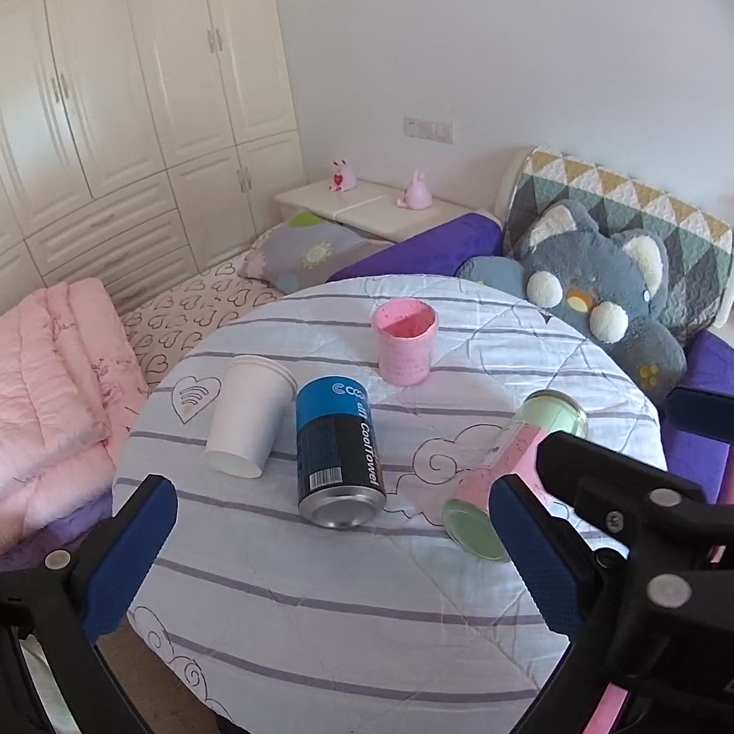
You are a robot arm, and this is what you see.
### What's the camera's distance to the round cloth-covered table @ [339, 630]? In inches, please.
That's 8.7 inches.

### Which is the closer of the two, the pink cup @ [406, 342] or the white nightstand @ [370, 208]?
the pink cup

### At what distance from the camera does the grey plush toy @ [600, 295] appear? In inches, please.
Its depth is about 27.6 inches.

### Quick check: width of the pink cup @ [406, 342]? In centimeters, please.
5.8 centimeters, roughly.

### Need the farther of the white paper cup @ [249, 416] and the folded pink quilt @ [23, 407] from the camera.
It would be the folded pink quilt.

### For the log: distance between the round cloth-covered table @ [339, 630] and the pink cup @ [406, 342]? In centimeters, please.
I'd say 25.0 centimeters.

